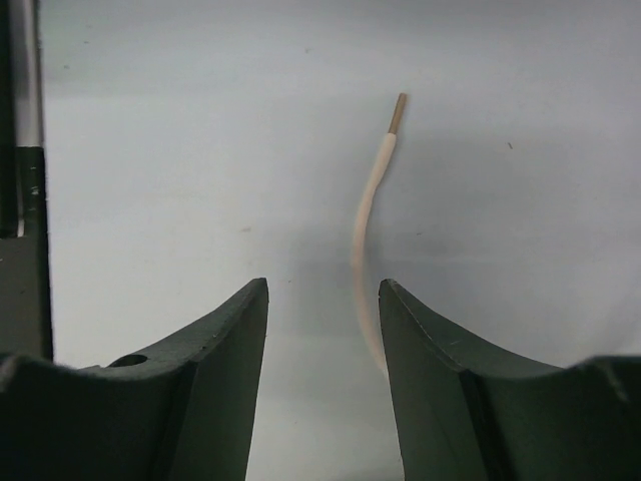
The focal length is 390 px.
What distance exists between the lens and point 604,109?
6.72 inches

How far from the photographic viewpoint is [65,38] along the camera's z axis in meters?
0.181

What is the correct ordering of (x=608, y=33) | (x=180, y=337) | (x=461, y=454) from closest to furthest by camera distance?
(x=461, y=454), (x=180, y=337), (x=608, y=33)

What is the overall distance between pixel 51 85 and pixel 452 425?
21.7 cm

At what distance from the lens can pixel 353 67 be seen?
17.5cm

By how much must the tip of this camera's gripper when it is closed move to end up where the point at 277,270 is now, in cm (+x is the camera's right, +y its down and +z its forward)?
(-2.0, -0.4, 3.2)

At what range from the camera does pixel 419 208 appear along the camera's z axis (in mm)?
177

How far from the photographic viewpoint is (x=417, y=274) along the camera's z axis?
179mm

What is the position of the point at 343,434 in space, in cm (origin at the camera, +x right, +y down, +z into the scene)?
(0.9, 9.0, 18.4)

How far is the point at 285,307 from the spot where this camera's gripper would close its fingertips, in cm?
3.9

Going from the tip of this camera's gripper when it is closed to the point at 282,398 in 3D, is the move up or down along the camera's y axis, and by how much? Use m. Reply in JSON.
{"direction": "down", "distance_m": 0.057}

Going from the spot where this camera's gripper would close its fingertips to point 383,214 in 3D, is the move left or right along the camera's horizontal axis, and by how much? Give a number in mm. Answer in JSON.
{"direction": "right", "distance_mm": 28}

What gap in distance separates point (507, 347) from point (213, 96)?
0.177 metres

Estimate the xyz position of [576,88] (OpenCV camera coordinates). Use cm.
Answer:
(11.1, -6.8, 17.1)

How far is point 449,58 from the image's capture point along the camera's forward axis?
0.173m

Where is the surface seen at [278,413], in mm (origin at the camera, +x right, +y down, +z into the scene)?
(-22, 81, 185)

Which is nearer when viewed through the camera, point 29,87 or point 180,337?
point 180,337

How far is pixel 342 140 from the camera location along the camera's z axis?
177 mm

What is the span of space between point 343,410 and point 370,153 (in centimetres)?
12.0

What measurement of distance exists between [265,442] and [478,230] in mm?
140

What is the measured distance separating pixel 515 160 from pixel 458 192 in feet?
0.095

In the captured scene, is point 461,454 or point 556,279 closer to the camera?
point 461,454

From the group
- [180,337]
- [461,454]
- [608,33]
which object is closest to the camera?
[461,454]

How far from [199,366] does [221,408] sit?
19mm

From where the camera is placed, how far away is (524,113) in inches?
6.79

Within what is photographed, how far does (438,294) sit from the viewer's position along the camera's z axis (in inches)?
7.03
